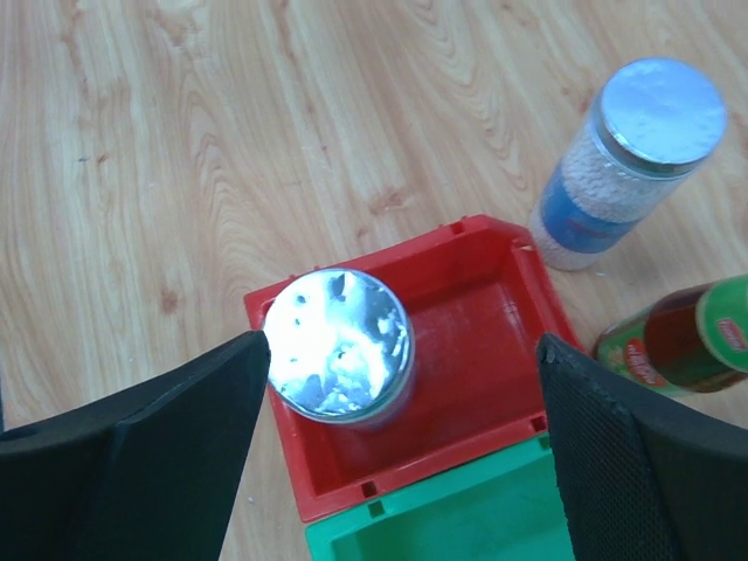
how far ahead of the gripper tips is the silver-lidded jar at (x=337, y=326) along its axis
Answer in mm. 26 millimetres
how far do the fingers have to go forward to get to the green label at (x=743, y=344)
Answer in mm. 28 millimetres
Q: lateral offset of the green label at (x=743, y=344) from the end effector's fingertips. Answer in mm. Right 136 millimetres
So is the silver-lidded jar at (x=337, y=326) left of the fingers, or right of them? Left
